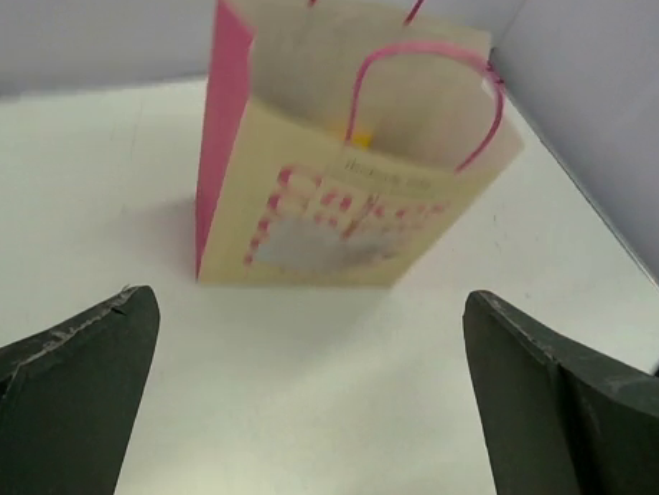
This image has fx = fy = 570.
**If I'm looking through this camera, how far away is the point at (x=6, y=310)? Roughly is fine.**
About 486 millimetres

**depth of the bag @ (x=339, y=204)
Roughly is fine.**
About 408 millimetres

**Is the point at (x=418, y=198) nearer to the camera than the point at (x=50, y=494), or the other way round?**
The point at (x=50, y=494)

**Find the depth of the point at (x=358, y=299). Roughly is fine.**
About 595 millimetres

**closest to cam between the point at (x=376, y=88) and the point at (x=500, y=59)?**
The point at (x=376, y=88)

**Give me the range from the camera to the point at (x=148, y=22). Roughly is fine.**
About 613 millimetres

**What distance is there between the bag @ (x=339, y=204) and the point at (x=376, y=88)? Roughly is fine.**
About 122 millimetres

